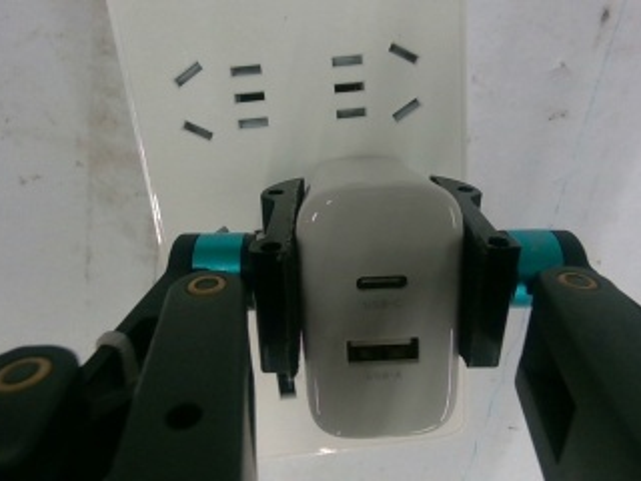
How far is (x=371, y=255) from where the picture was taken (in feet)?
0.28

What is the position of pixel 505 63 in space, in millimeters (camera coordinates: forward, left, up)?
(139, -60, 57)

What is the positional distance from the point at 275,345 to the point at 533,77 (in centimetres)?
12.1

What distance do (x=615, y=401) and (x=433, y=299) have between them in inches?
1.54

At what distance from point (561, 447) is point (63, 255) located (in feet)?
0.51

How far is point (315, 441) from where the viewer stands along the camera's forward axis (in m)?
0.14

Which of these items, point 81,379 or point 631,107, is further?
point 631,107

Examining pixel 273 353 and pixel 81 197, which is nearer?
pixel 273 353

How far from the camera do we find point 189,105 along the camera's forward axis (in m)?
0.11

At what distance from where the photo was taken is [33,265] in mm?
153

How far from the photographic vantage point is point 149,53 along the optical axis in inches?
4.26

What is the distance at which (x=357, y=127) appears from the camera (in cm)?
11.4

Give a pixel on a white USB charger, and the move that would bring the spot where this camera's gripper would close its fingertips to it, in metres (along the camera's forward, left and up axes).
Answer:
[379, 301], offset (-0.026, 0.000, -0.004)

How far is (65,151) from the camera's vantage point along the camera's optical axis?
142mm

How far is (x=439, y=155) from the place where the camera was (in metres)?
0.12

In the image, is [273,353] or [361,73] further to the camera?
[361,73]

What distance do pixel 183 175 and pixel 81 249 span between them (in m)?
0.06

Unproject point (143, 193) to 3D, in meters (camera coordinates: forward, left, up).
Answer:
(0.147, 0.059, 0.016)
